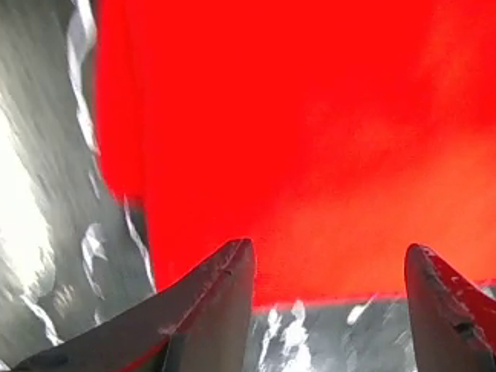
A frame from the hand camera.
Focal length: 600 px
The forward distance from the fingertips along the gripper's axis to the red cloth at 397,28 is 10.9 cm.
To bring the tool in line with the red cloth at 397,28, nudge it right.
